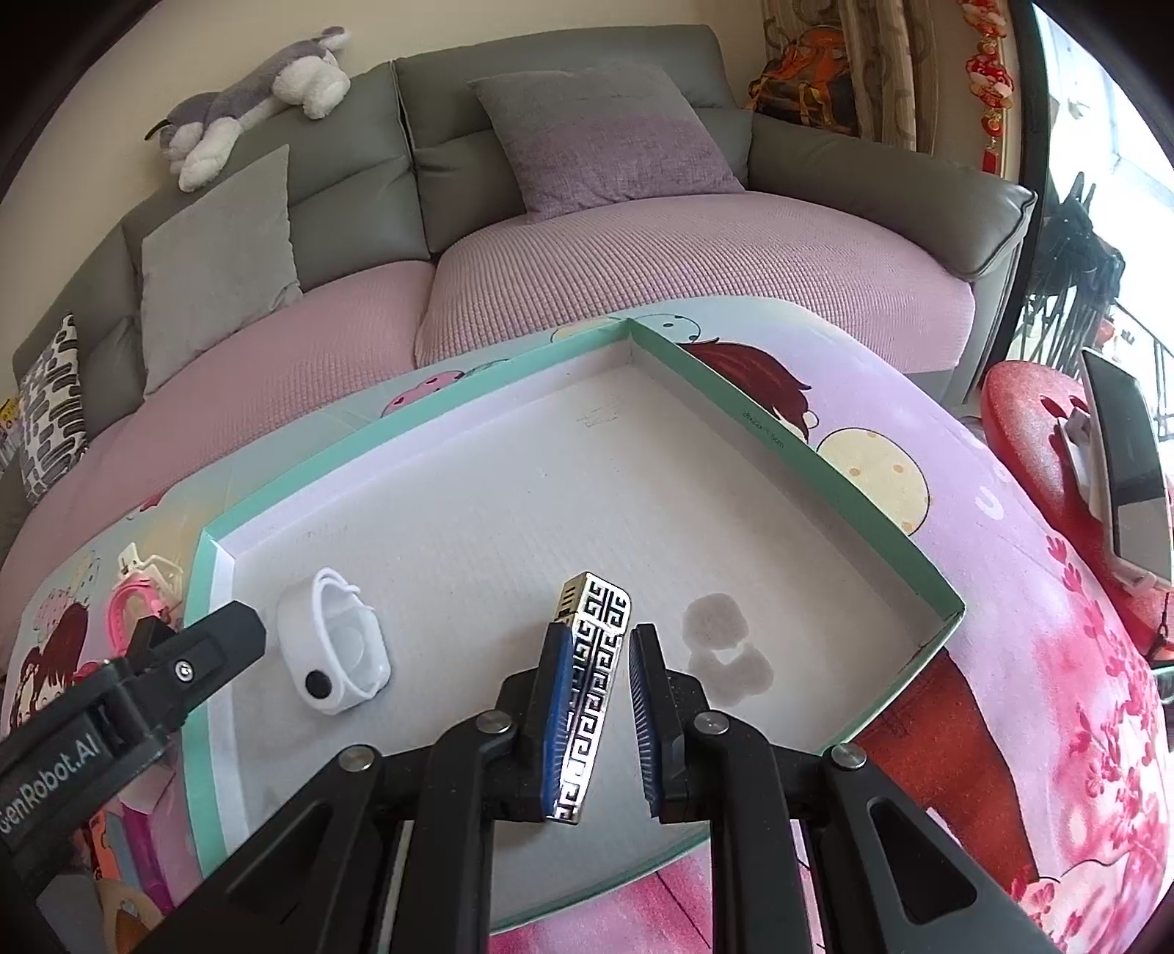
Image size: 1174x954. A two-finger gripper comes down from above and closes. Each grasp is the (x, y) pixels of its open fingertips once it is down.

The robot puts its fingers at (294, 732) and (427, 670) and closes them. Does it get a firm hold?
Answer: Yes

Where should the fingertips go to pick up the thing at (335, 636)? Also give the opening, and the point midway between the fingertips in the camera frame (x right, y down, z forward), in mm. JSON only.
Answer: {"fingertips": [[298, 696], [402, 639]], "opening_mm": 53, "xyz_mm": [-92, 56, 144]}

